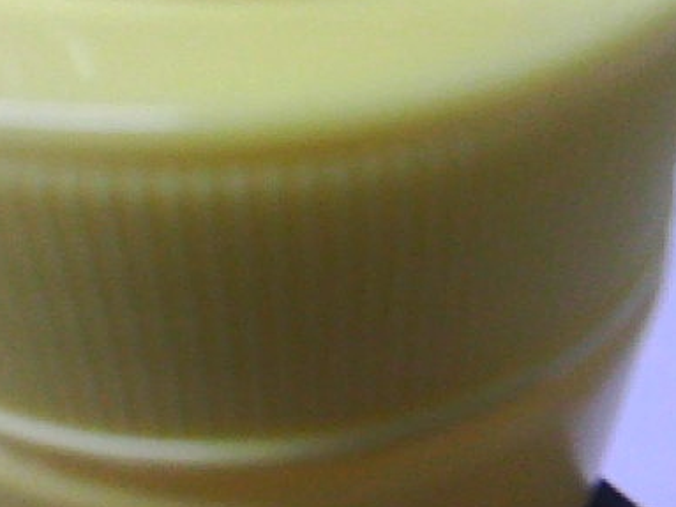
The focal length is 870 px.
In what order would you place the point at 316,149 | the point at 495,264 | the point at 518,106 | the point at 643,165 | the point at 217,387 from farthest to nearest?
the point at 643,165, the point at 518,106, the point at 495,264, the point at 316,149, the point at 217,387

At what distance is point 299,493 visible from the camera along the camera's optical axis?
0.09m

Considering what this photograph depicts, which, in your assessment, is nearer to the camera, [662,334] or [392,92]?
[392,92]

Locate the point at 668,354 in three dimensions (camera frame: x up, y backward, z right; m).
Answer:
(-0.028, -0.252, 0.092)

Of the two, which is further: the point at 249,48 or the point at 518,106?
the point at 518,106

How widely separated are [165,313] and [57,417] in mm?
14

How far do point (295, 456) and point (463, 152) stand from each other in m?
0.08

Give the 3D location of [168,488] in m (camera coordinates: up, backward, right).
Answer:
(-0.026, -0.095, -0.019)

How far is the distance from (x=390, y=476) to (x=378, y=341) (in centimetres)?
1.9

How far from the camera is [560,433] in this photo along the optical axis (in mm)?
128

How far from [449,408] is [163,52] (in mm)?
60

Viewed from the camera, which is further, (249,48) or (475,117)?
(475,117)

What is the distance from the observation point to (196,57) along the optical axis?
0.12 meters

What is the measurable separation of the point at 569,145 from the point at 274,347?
0.12 metres

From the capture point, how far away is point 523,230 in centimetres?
18.5

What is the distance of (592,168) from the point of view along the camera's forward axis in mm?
161

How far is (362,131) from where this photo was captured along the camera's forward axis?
0.12 metres

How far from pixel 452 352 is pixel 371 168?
0.04m

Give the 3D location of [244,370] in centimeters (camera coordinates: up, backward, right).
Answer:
(-1.1, -8.1, -0.9)

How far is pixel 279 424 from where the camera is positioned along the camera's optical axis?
9.7 cm

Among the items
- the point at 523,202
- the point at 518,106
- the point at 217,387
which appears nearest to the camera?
the point at 217,387

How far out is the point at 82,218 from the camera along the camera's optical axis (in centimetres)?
7.9

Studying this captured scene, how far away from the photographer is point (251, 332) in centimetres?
7.9
